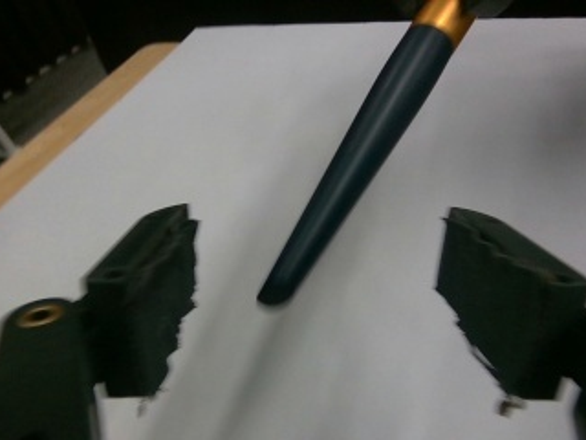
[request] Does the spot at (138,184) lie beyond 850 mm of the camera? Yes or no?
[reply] no
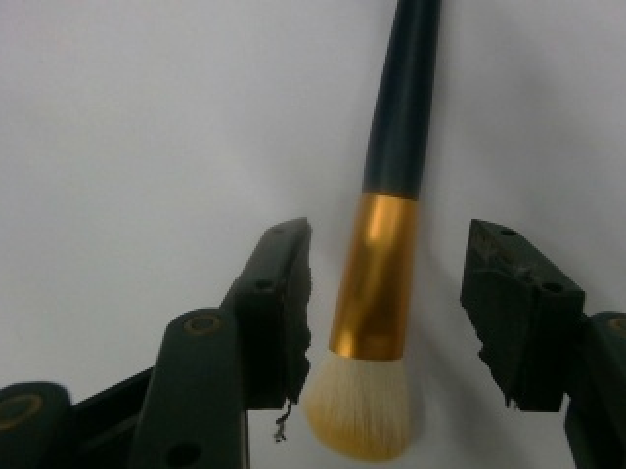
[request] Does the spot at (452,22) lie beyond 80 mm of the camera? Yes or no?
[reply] yes
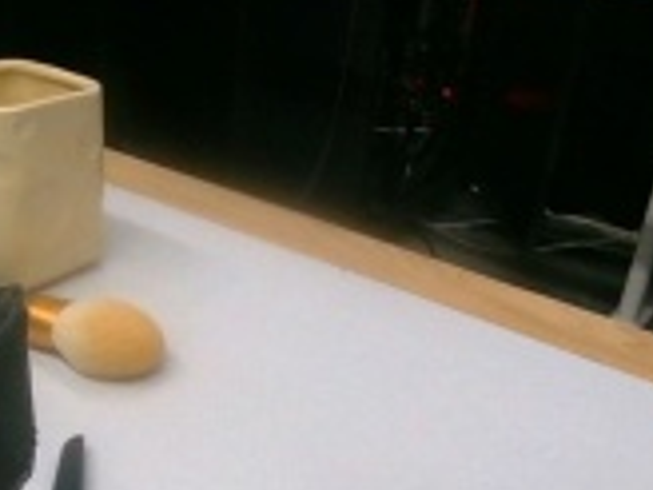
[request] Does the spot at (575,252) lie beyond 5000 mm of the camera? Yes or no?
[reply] no
